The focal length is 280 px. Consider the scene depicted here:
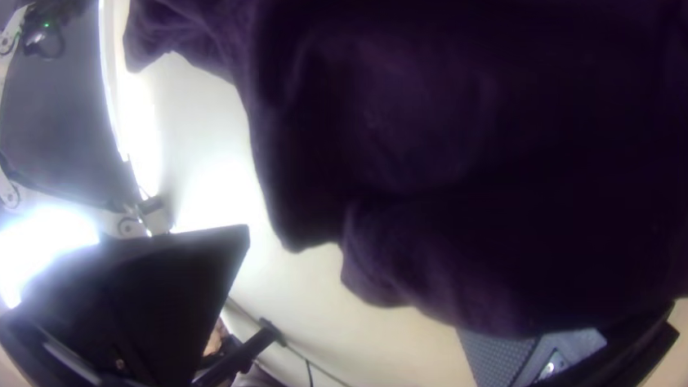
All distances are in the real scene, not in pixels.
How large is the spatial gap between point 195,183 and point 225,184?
0.290 ft

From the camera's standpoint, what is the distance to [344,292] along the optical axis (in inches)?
8.82

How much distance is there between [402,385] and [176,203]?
17.25 inches

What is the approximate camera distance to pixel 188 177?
337 mm

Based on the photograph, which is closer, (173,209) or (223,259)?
(223,259)

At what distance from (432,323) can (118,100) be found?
2.632 feet

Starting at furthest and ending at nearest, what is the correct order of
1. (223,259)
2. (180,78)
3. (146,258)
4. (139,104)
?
(139,104) > (180,78) > (223,259) > (146,258)

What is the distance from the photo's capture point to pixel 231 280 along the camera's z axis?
92mm

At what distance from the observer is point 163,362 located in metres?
0.053

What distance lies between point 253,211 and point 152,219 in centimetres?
37.5

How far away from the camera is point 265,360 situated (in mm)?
574

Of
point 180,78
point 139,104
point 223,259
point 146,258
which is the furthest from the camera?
point 139,104

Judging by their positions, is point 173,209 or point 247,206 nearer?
point 247,206

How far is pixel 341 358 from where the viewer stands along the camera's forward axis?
0.975ft

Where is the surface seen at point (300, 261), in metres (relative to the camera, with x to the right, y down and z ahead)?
(-0.038, 0.061, 0.243)

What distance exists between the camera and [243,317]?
470 millimetres

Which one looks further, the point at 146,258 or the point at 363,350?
the point at 363,350

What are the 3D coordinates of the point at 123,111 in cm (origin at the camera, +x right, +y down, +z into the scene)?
(-54.7, -18.5, 51.5)

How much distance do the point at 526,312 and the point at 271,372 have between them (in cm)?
76.2

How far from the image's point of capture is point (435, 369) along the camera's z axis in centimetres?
20.5

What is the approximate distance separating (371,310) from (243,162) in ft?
0.539

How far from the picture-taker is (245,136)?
0.213m

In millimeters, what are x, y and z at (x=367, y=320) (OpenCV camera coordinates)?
(20, 110, 225)
